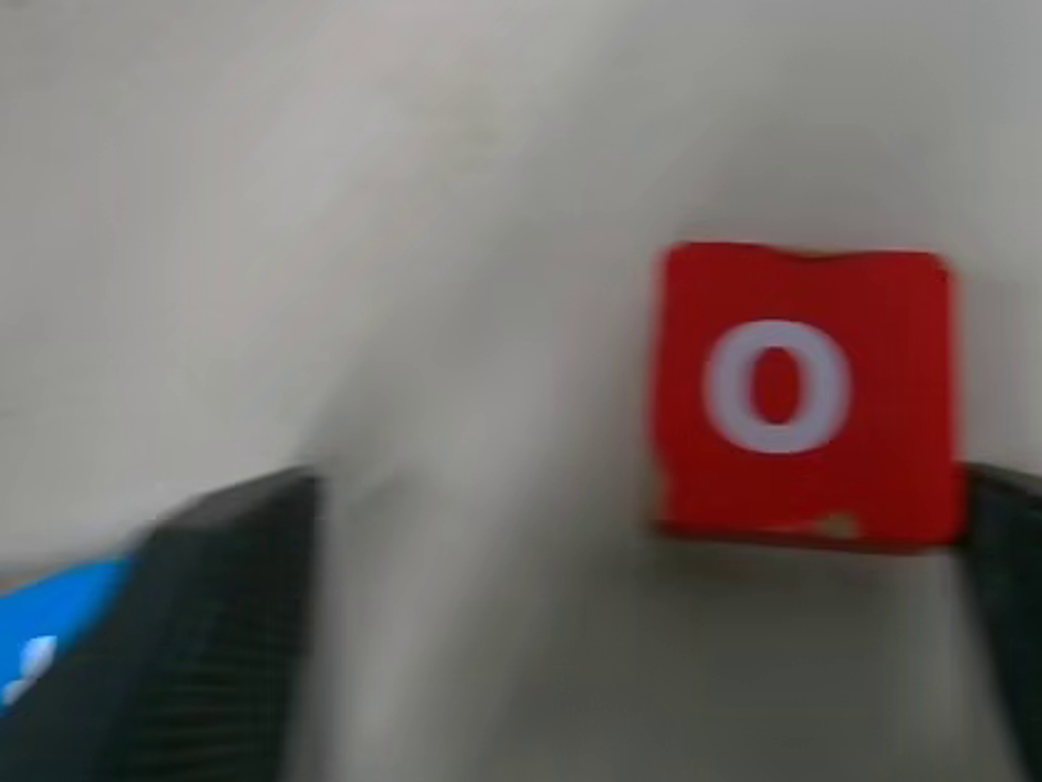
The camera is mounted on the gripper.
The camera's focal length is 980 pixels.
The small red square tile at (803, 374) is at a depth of 10 centimetres.
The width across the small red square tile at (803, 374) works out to 3 centimetres.
